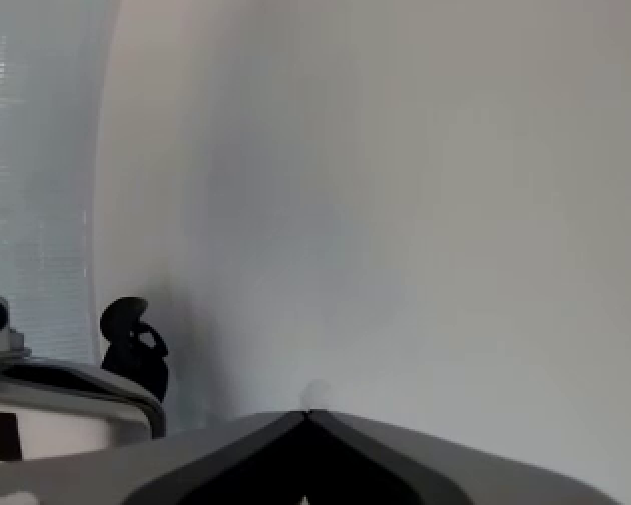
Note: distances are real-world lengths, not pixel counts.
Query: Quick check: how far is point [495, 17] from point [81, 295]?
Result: 151.4 centimeters
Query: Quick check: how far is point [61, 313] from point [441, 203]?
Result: 139.4 centimeters
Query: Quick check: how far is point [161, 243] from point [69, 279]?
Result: 43.6 centimeters
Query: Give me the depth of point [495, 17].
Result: 30.2 centimeters
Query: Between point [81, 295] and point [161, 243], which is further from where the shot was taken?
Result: Point [161, 243]
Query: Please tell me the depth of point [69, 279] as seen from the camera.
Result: 103.0 centimeters
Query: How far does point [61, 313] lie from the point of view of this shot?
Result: 99.9 centimeters
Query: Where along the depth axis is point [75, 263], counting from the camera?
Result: 105.0 centimeters
